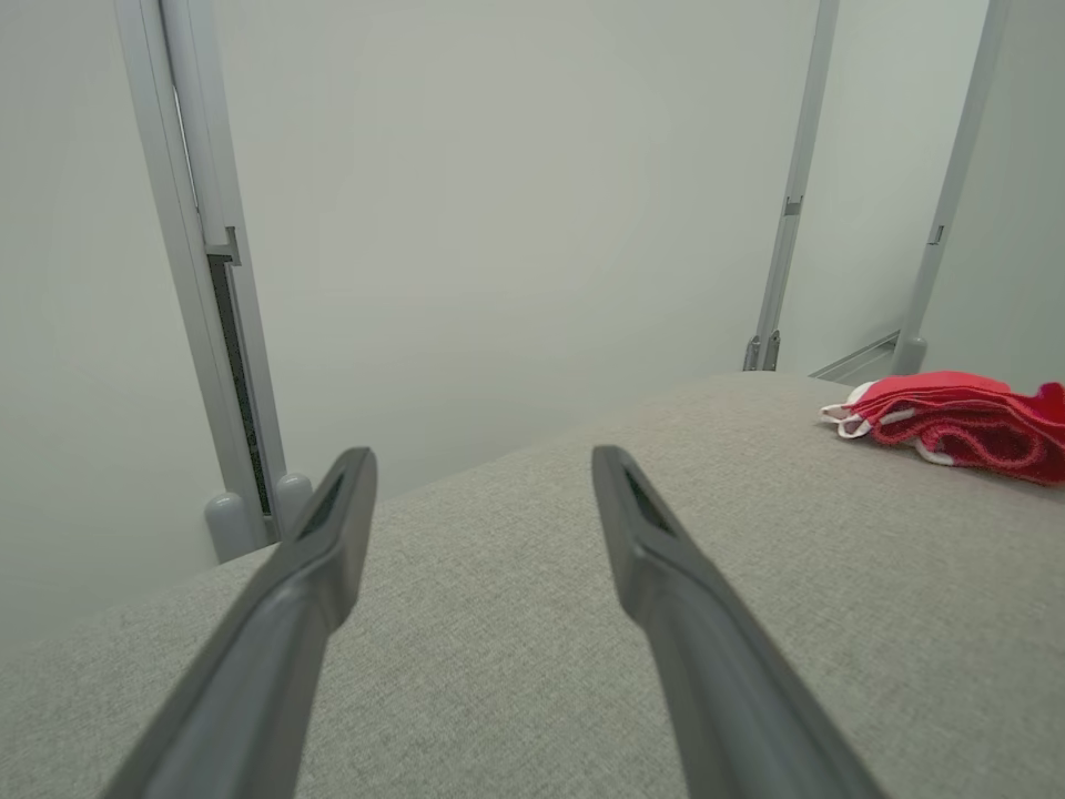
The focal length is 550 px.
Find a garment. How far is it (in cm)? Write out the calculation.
Pixel: (983, 428)
Opposite edges: (963, 468), (982, 376)
Span in pixels = √((982 − 963)² + (468 − 376)²) = 94 px
True span ≈ 6.0 cm
Distance from the camera = focal length × true span ÷ span in pixels = 550 × 6.0 ÷ 94 = 35.1 cm
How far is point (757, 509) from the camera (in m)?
0.31
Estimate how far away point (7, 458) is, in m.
0.44
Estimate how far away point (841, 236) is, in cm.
120.3
